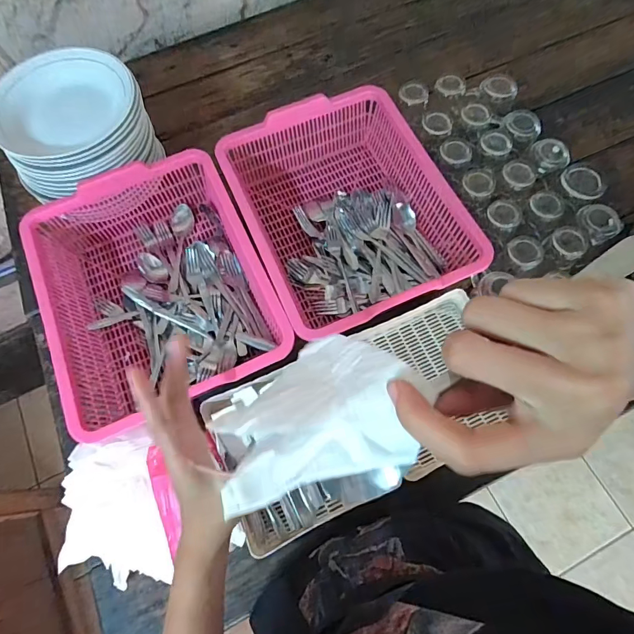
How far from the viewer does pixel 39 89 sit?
0.649m

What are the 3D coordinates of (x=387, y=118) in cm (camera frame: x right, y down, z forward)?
(12.0, -33.8, 71.0)

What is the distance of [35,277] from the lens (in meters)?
0.607

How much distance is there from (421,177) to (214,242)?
36.1 centimetres

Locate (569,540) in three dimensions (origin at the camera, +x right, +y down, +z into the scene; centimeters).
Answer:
(70.1, 62.2, 116.0)

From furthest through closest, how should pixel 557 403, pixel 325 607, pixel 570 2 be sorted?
pixel 570 2 > pixel 325 607 > pixel 557 403

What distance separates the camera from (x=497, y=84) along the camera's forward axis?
72.7 cm

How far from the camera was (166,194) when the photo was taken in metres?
0.715

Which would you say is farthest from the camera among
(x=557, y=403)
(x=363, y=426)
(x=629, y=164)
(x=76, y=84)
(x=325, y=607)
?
(x=629, y=164)

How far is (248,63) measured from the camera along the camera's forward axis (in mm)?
898

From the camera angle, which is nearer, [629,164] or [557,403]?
[557,403]

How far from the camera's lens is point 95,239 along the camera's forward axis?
2.346 ft

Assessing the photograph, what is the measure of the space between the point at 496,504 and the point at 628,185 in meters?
0.879

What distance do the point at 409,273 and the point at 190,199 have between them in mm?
399

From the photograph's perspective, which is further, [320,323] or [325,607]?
[320,323]

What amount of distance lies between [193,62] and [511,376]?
0.995 meters

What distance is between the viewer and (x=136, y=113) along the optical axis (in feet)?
2.247

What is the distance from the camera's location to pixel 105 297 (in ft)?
2.299

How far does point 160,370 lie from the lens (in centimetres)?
64.5

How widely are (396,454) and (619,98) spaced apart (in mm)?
972

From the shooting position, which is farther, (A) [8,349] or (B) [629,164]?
(A) [8,349]

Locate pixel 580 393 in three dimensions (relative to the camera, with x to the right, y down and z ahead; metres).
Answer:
(0.092, 0.027, 0.147)

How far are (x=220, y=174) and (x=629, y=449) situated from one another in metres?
1.361
